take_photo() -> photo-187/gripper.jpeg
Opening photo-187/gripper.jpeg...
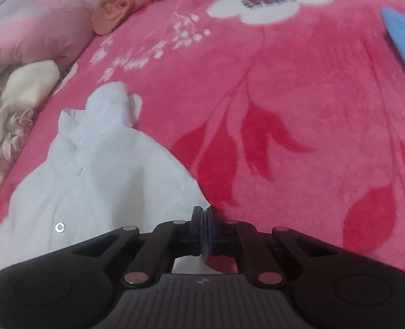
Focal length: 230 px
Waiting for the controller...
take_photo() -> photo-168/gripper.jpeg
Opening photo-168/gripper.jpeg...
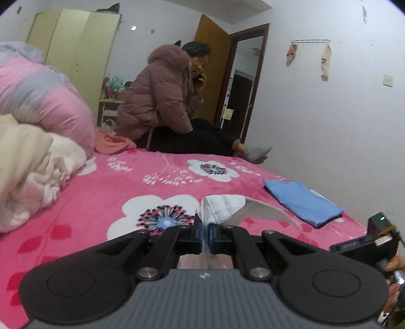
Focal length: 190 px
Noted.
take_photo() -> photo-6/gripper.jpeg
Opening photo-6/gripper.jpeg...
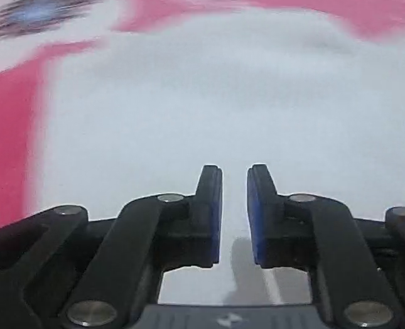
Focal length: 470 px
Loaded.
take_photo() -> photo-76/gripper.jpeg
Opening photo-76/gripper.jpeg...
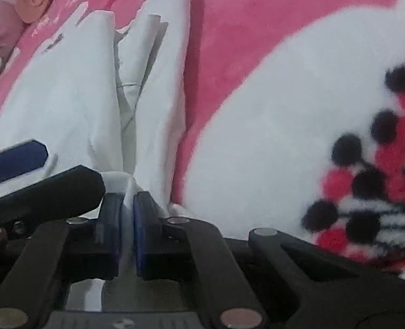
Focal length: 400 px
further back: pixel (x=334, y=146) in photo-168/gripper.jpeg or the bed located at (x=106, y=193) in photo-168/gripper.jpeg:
pixel (x=334, y=146) in photo-168/gripper.jpeg
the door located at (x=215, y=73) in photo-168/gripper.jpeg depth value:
2.39 metres
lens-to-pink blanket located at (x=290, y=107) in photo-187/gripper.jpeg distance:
0.19 metres
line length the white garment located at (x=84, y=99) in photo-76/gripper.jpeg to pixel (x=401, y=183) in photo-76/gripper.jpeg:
0.19 metres
